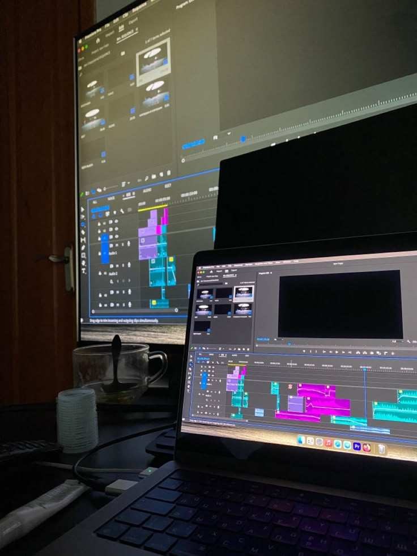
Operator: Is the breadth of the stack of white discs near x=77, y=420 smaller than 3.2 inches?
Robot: yes
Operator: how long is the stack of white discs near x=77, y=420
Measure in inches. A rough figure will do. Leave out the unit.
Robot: 3
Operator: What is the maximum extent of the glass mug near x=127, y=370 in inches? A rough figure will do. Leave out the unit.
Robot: 5
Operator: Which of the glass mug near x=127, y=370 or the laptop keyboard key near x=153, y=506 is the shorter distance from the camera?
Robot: laptop keyboard key
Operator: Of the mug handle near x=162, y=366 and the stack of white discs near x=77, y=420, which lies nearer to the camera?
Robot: stack of white discs
